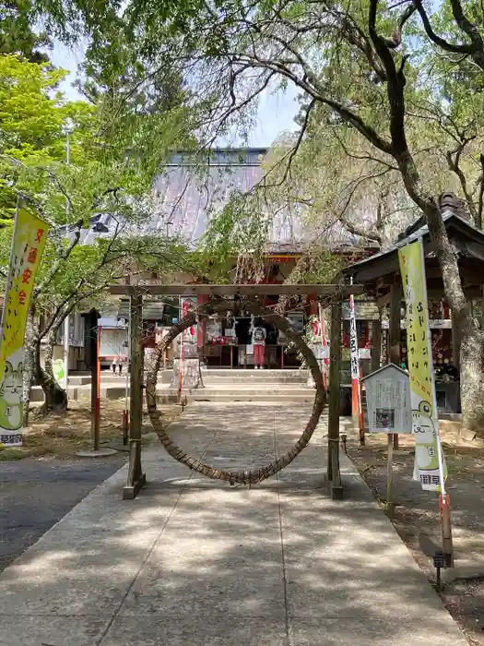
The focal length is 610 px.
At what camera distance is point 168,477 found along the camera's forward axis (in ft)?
26.7

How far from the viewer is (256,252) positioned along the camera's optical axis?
12734 mm

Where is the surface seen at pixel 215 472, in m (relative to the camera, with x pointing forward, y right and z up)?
(7.15, -0.31, -1.75)

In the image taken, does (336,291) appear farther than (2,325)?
Yes

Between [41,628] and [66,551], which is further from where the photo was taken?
[66,551]

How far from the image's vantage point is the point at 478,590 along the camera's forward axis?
4547 millimetres

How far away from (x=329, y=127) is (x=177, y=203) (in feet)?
13.3

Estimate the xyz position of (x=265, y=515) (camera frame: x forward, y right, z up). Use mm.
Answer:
(6367, 249, -1995)

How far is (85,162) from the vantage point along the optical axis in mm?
12445

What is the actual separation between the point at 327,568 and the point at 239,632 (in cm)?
130

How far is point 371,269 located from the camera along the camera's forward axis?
10.5m

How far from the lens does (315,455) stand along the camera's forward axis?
984 centimetres

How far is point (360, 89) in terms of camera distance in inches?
448

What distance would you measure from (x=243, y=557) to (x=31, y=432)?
7.70m

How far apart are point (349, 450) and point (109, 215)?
21.6ft

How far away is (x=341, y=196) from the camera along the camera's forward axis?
13.8 m

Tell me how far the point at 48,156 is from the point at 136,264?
2.76 m

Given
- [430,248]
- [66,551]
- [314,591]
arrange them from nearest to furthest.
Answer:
[314,591]
[66,551]
[430,248]

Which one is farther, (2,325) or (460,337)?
(460,337)

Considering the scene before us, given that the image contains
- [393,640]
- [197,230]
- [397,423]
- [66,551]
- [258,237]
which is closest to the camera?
[393,640]

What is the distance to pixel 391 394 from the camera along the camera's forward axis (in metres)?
6.26

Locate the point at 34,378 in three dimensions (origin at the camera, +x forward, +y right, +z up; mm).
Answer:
(14625, -4945, -1330)

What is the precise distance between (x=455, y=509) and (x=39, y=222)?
5.22 m
